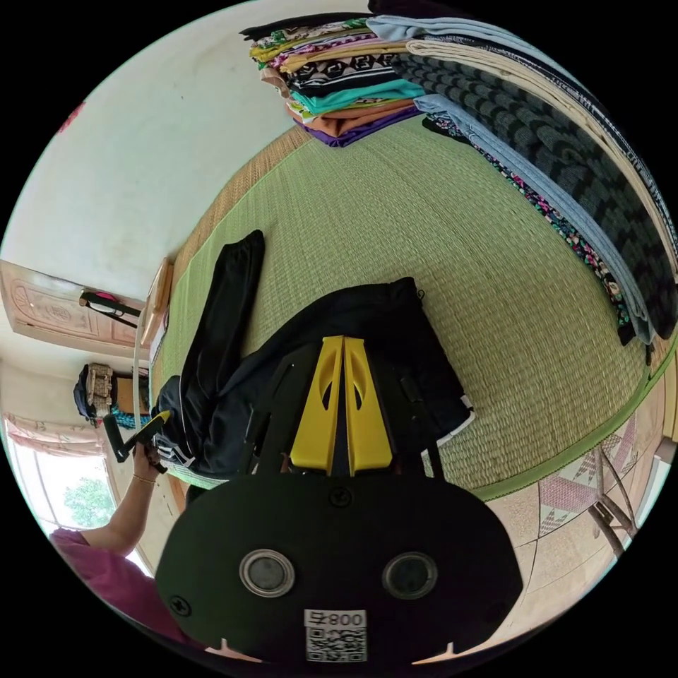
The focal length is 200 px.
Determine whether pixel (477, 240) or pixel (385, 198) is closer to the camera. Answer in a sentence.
In this photo, of pixel (477, 240) and pixel (385, 198), the one closer to the camera is pixel (477, 240).
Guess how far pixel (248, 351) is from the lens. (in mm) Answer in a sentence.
From the lens, pixel (248, 351) is about 369 mm away.
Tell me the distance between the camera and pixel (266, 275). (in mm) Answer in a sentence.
Judging by eye, pixel (266, 275) is 382 mm from the camera.
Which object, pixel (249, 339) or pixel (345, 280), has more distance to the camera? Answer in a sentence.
Ranking pixel (249, 339) and pixel (345, 280) by depth, the farther comes out as pixel (249, 339).
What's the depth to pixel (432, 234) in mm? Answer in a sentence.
The depth at pixel (432, 234) is 227 mm.
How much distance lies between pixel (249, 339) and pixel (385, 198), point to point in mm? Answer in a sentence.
Measured point to point, pixel (249, 339) and pixel (385, 198) are 360 mm apart.
